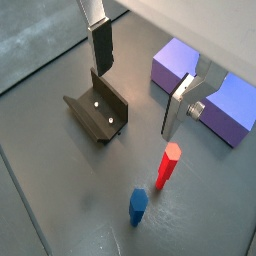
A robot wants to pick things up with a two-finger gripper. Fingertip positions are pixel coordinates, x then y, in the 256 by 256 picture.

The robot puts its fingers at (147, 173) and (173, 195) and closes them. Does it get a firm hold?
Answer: No

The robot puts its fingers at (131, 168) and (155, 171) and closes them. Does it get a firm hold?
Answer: No

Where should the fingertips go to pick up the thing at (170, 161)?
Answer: [[155, 154], [180, 173]]

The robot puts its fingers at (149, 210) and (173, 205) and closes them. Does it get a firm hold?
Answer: No

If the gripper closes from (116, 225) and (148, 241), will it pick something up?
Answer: No

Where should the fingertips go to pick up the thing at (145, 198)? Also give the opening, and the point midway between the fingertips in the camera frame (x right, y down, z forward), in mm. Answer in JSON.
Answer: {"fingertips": [[122, 201], [152, 215]], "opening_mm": 43, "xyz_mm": [17, 82, 213]}

